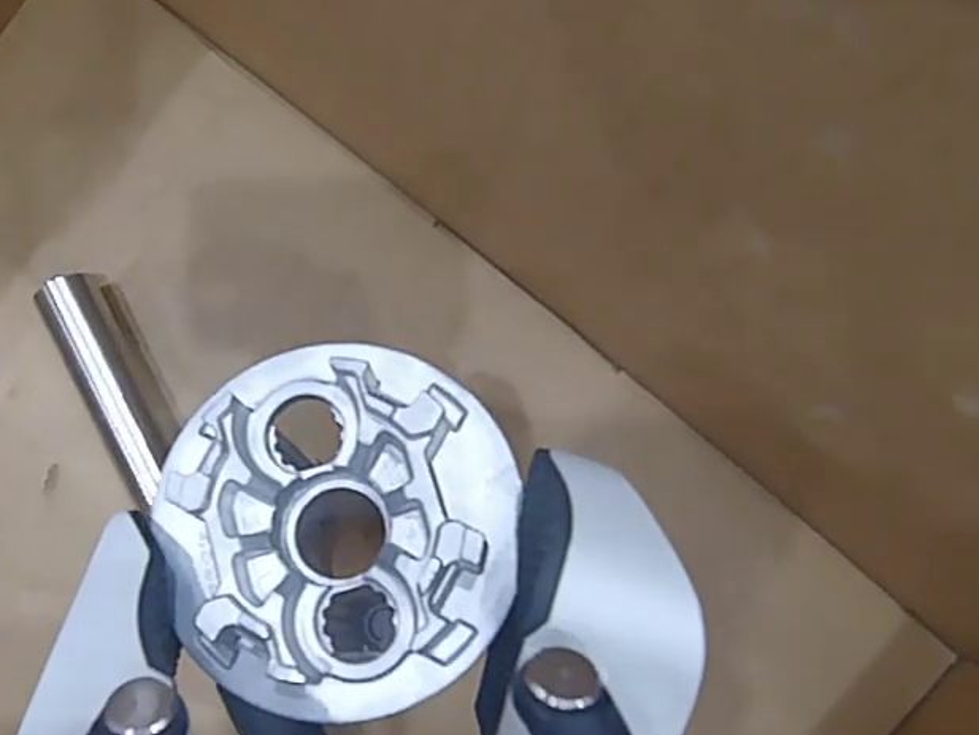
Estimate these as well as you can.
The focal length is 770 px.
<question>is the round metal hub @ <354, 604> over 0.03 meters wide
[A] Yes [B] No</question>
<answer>[A] Yes</answer>
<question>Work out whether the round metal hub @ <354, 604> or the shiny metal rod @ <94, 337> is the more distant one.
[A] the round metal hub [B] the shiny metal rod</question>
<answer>[B] the shiny metal rod</answer>
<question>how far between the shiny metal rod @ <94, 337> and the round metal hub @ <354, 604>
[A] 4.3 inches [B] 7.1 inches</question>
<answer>[A] 4.3 inches</answer>
